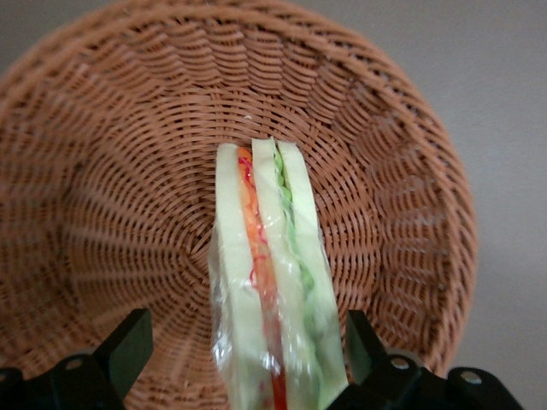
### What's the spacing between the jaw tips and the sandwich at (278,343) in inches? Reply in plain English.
roughly 1.1 inches

